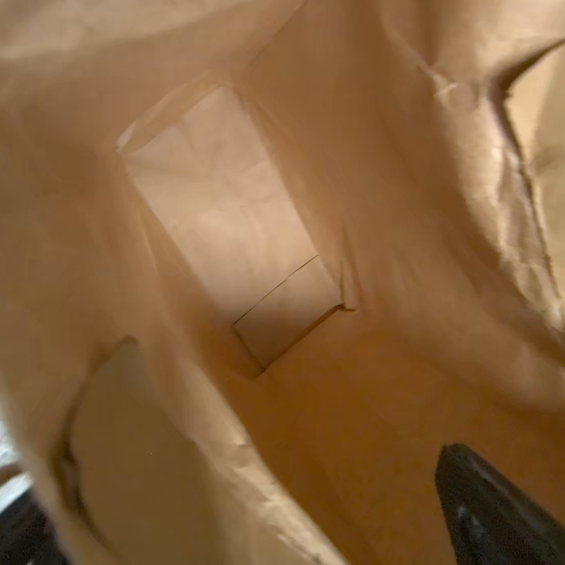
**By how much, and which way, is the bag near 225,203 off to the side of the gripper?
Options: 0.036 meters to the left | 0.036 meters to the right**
0.036 meters to the left

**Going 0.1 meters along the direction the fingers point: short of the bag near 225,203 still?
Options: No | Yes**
Yes

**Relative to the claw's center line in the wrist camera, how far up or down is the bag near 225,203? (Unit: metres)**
0.004 meters up

